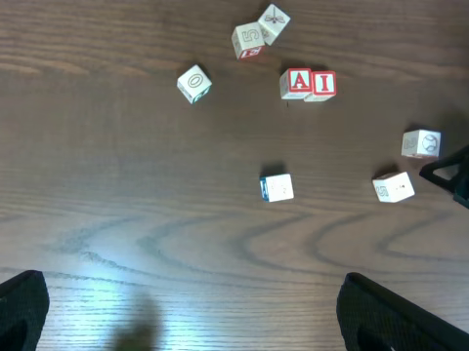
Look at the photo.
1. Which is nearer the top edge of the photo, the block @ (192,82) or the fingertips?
the block @ (192,82)
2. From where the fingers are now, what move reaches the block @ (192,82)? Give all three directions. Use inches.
0.1 inches right / 0.2 inches up / 12.5 inches forward
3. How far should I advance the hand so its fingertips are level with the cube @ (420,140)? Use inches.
about 12.1 inches
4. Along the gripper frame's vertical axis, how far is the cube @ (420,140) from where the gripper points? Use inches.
2.5 inches down
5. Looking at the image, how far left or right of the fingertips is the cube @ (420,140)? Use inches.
11.5 inches right
